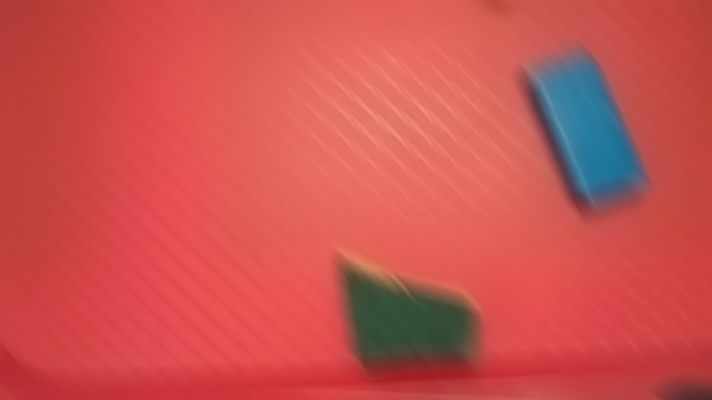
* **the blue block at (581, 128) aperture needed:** 3.2 cm.
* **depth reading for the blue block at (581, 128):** 27.0 cm.
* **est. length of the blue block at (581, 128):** 6.1 cm.
